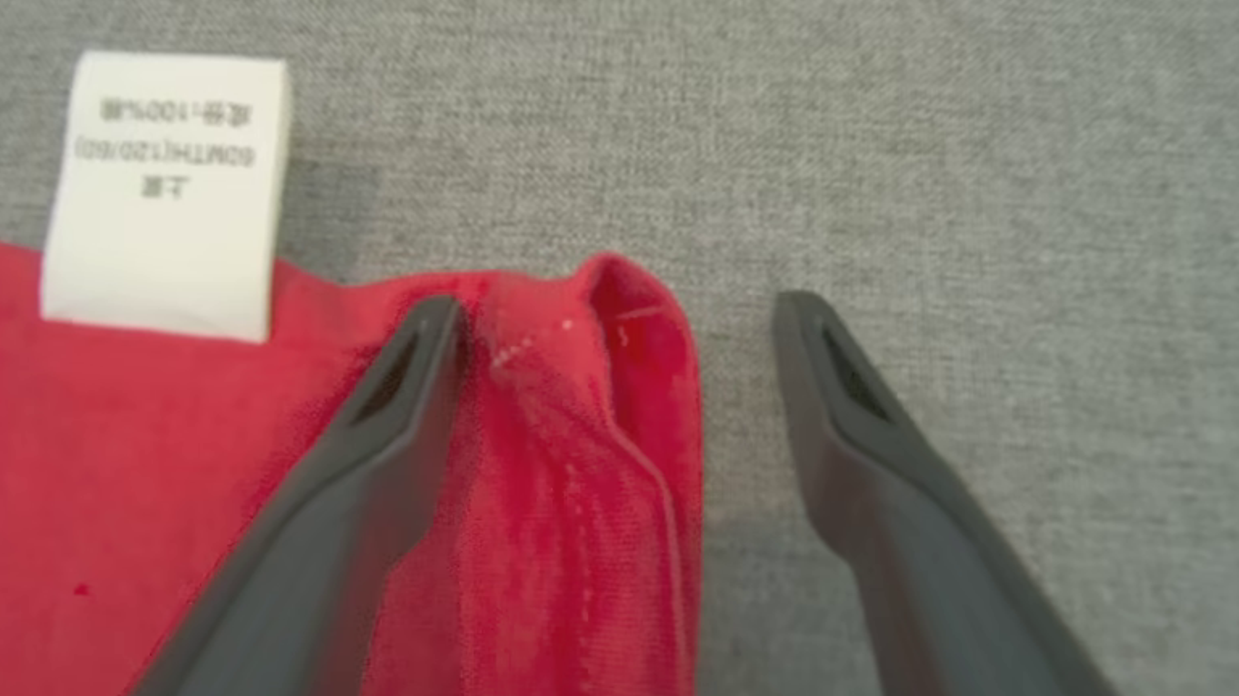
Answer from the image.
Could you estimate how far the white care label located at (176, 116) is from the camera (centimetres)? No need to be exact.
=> 9 cm
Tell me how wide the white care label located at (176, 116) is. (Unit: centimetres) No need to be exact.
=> 3 cm
